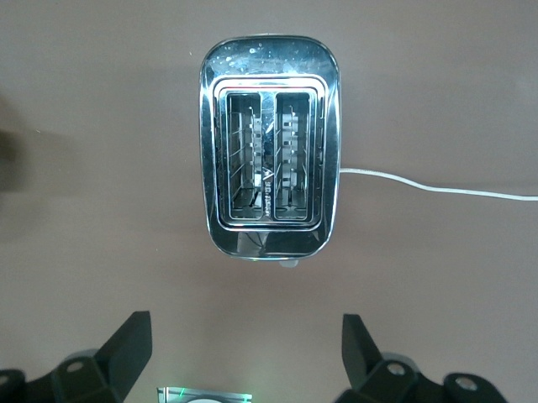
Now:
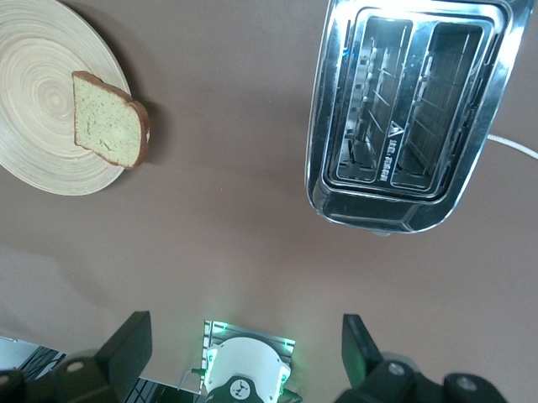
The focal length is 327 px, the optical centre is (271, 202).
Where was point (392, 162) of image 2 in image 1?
[271, 199]
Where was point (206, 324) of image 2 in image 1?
[159, 392]
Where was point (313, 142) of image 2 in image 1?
[206, 192]
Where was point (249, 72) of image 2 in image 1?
[167, 144]
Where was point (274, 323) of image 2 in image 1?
[227, 378]
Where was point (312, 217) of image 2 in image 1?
[243, 263]
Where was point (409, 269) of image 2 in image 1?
[340, 300]
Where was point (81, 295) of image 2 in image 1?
hidden
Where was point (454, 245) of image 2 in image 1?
[372, 271]
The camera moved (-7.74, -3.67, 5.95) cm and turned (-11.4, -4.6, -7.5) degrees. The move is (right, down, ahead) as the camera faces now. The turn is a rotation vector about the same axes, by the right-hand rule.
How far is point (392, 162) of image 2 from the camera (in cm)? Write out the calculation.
In image 1: (271, 199)
Lens distortion: small
Corrected for the turn = (271, 199) rotated by (11.4, 4.6, 7.5) degrees = (302, 135)
Disparity in x = 302 - 392 = -90 px
Pixels from centre = 302 - 271 = 31 px
Depth = (focal length × move right - pixels from centre × move ahead) / disparity = (327 × (-7.74) - 31 × 5.95) / (-90) = (-2530.98 - 184.45) / (-90) = -2715.43 / (-90) = 30.2 cm
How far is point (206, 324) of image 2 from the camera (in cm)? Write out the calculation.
In image 1: (159, 392)
Lens distortion: small
Corrected for the turn = (159, 392) rotated by (11.4, 4.6, 7.5) degrees = (178, 297)
Disparity in x = 178 - 206 = -28 px
Pixels from centre = 178 - 271 = -93 px
Depth = (focal length × move right - pixels from centre × move ahead) / disparity = (327 × (-7.74) - (-93) × 5.95) / (-28) = (-2530.98 - (-553.35)) / (-28) = -1977.63 / (-28) = 70.6 cm
